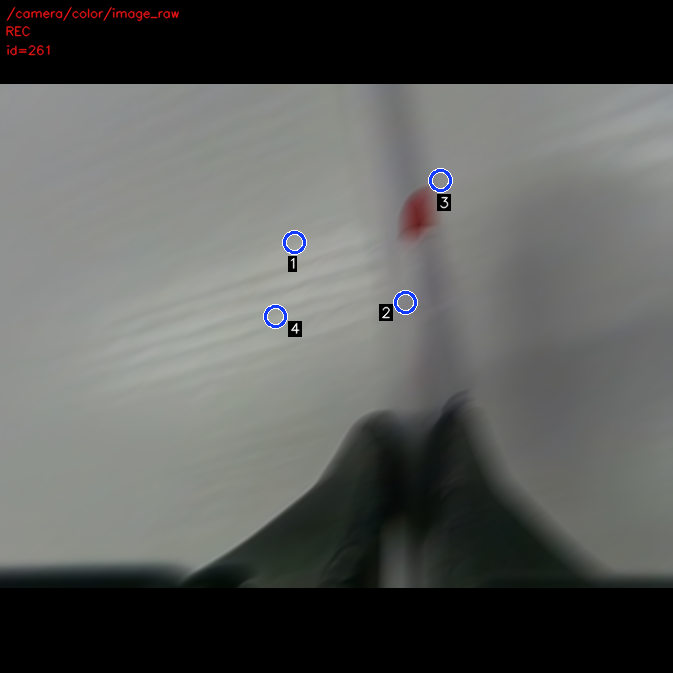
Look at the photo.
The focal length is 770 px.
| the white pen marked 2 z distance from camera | 0.181 m |
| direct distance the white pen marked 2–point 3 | 0.030 m |
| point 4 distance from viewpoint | 0.197 m |
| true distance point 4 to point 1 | 0.019 m |
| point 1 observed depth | 0.193 m |
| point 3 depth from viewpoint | 0.179 m |
